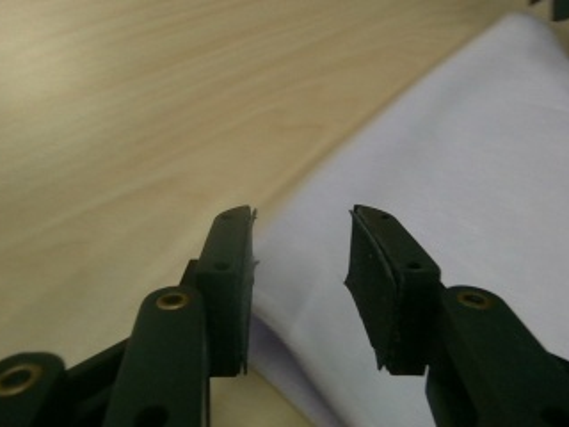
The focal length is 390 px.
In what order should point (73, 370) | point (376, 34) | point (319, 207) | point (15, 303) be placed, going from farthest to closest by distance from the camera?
point (376, 34) > point (319, 207) > point (15, 303) > point (73, 370)

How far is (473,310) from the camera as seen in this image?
2.65 inches

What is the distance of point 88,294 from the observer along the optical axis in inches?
5.25

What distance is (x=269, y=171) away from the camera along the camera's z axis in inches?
7.49

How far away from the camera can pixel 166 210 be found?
16.1 cm

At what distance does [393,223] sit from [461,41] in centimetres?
30.9

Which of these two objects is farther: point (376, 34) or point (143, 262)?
point (376, 34)

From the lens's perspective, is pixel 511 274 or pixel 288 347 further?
pixel 511 274

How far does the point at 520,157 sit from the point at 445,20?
0.559 ft

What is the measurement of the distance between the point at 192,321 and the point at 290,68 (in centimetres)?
21.1

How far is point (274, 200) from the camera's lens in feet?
0.594

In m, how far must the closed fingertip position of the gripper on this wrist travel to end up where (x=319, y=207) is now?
0.072

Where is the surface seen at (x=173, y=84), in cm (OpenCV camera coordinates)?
(-6.0, -6.9, 20.4)

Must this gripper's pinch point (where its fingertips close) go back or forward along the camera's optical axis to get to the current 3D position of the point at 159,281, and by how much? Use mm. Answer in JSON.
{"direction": "forward", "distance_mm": 30}

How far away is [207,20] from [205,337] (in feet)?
0.780

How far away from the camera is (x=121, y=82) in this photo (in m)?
0.194

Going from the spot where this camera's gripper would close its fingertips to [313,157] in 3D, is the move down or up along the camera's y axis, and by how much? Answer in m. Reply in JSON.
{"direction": "up", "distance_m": 0.037}

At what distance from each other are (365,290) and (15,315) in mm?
114

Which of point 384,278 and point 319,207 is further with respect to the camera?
point 319,207

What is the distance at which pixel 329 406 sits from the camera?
137 mm

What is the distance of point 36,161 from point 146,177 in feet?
0.148

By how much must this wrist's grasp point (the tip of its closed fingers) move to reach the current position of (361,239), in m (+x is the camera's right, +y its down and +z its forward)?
(0.015, -0.001, -0.019)

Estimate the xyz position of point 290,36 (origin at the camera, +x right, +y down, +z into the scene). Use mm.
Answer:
(4, -121, 263)

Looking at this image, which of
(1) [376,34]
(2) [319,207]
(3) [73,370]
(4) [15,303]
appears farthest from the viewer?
(1) [376,34]

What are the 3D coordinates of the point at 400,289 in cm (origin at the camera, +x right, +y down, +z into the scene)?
(2.2, 1.4, 7.4)

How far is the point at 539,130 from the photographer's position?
0.276 m

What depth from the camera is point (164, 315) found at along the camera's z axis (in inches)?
2.50
